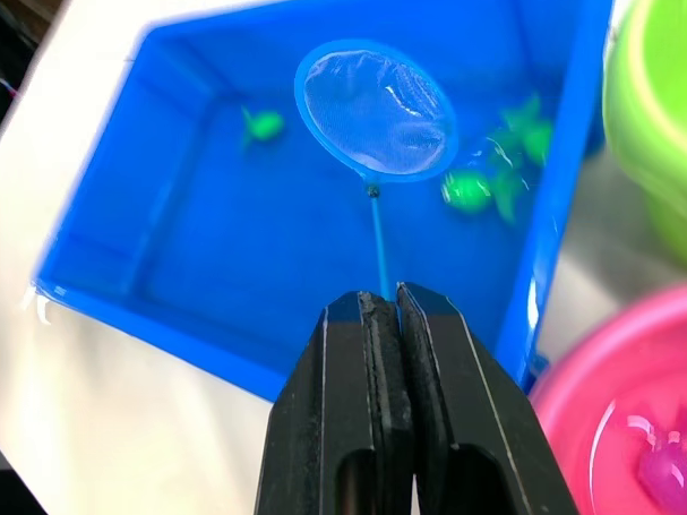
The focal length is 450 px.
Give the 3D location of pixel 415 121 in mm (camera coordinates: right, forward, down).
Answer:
(31, 191, -59)

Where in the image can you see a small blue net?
(375, 111)

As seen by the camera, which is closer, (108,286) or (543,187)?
(543,187)

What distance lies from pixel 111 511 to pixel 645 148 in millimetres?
332

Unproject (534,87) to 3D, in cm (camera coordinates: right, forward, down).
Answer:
(9.1, 20.9, -8.1)

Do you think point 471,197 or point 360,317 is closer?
point 360,317

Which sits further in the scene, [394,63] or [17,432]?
[17,432]

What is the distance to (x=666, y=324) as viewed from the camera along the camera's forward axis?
0.402ft

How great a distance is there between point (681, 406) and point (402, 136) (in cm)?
14.6

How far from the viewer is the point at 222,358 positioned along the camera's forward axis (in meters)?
0.19

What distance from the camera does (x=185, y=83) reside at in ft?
1.05

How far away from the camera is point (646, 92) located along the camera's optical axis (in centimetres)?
12.1

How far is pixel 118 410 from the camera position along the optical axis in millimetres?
292

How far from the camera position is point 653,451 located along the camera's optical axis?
0.501ft

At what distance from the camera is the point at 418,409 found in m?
0.06

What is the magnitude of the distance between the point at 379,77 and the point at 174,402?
217 mm

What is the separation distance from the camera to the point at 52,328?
0.36m

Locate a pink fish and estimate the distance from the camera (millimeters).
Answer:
(667, 473), 149 millimeters

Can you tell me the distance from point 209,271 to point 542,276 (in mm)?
216
